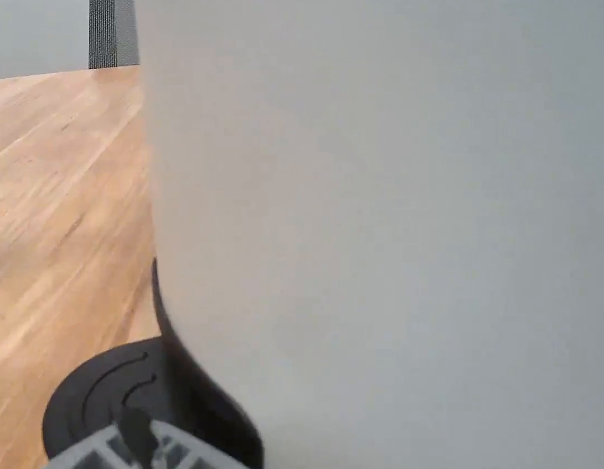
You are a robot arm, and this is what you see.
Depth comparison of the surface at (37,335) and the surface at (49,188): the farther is the surface at (49,188).
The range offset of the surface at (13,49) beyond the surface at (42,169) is two hundred centimetres.
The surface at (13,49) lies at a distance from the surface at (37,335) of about two hundred sixty-eight centimetres.
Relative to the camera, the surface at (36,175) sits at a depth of thirty-five centimetres.
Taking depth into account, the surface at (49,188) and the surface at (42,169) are five centimetres apart.
